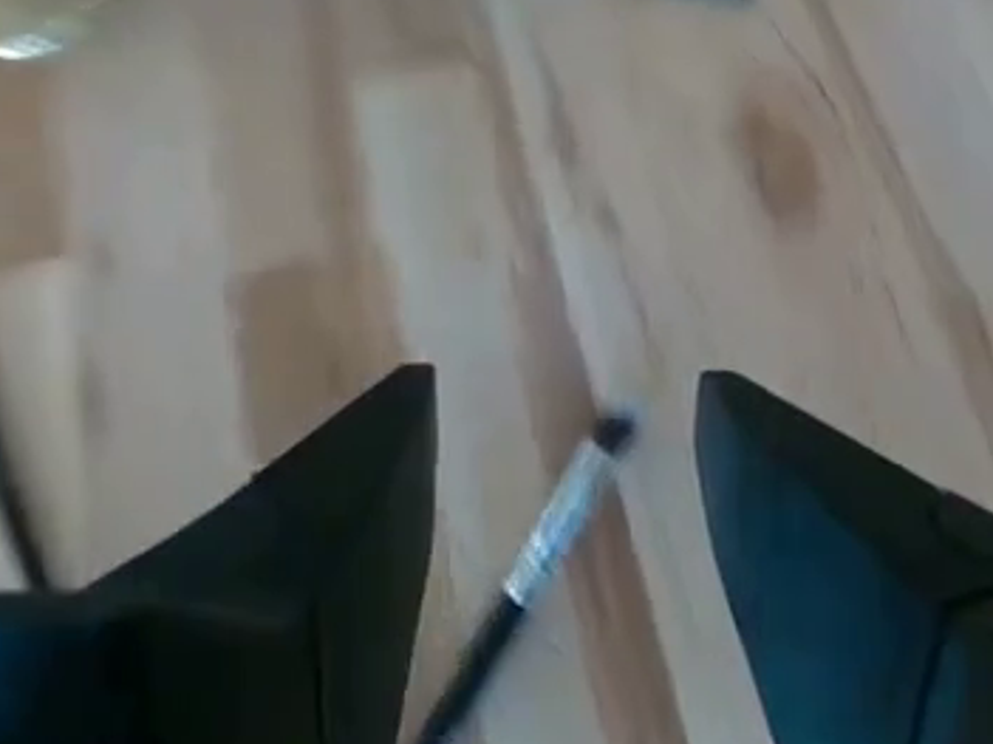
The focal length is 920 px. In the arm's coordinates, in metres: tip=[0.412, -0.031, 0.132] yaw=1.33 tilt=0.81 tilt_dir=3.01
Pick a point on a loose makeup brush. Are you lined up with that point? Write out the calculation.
Loose makeup brush: at (538, 561)
Where the gripper would land, going straight down: (601, 560)
Gap right in the picture ≈ -0.015 m
Gap up in the picture ≈ -0.001 m
Picture right, in the arm's axes = (cos(yaw), sin(yaw)) = (cos(1.33), sin(1.33)) = (0.238, 0.971)
Picture up, in the arm's axes = (-sin(yaw), cos(yaw)) = (-0.971, 0.238)
Move = gap right * picture right + gap up * picture up = -0.015 * (0.238, 0.971) + (-0.001) * (-0.971, 0.238) = (-0.003, -0.015) m
Target = tip + move = (0.412, -0.031) + (-0.003, -0.015) = (0.409, -0.046) m
Distance to move = sqrt((-0.003)^2 + (-0.015)^2) = 0.015 m
Lined up (within 0.02 m)? 0.015 < 0.02, so yes
